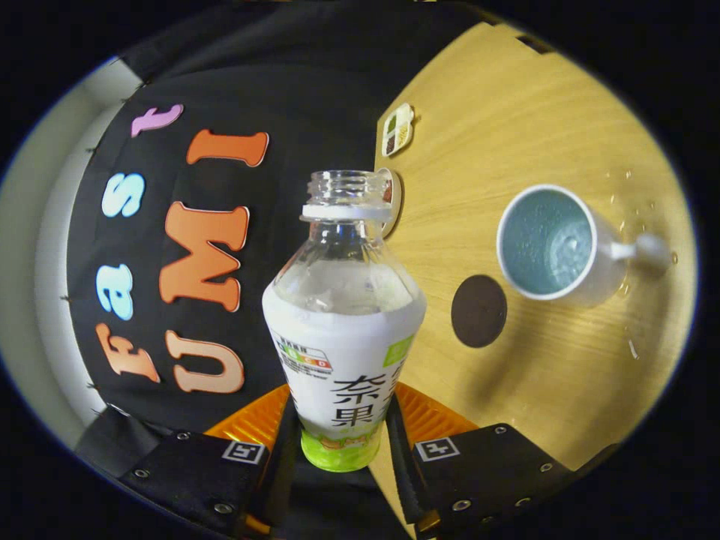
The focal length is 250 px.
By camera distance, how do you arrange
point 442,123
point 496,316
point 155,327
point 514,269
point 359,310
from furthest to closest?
point 155,327, point 442,123, point 496,316, point 514,269, point 359,310

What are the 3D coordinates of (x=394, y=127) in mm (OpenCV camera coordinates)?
(94, -415, 521)

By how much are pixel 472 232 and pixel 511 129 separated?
0.171 meters

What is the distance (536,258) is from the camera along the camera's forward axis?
154mm

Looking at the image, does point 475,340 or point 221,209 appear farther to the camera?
point 221,209

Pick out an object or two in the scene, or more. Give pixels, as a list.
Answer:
- uncapped clear plastic bottle (344, 330)

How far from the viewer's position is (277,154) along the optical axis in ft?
2.173

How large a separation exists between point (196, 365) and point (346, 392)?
81.5 centimetres

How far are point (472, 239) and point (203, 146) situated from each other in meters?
0.847

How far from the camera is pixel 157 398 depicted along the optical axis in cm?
57.0

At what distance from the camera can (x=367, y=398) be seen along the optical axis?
86 mm

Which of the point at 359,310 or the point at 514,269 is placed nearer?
the point at 359,310

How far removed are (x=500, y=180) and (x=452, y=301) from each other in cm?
19.1

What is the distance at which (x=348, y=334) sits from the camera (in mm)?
69

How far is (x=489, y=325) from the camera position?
0.245 meters

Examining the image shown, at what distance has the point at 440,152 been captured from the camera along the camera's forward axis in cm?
35.8

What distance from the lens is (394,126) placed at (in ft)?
1.695

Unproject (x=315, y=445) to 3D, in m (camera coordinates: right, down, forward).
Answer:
(-0.024, 0.118, 0.107)
